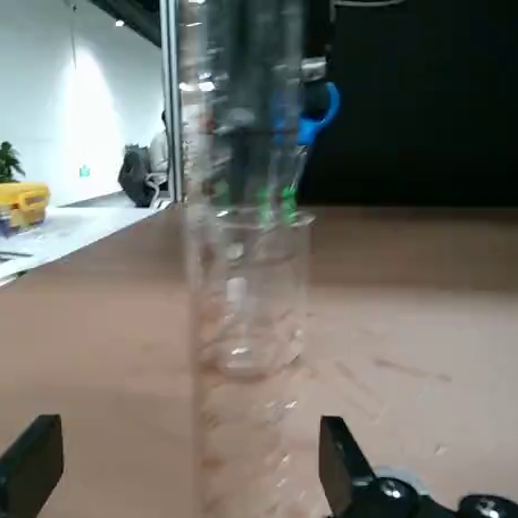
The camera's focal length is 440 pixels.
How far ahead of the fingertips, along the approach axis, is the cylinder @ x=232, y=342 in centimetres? That'd be 24.3 centimetres.
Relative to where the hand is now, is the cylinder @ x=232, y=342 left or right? Confirmed: right.
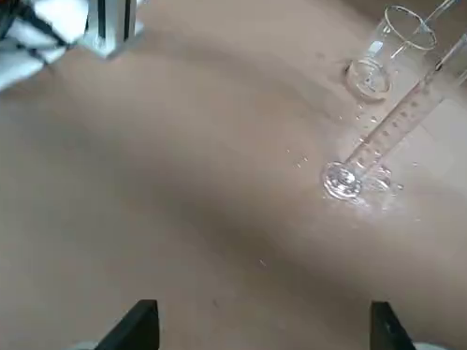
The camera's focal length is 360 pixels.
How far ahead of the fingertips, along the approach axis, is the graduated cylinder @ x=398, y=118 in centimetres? That'd be 27.1 centimetres.
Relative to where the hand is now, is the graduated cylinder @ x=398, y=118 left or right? Confirmed: right.
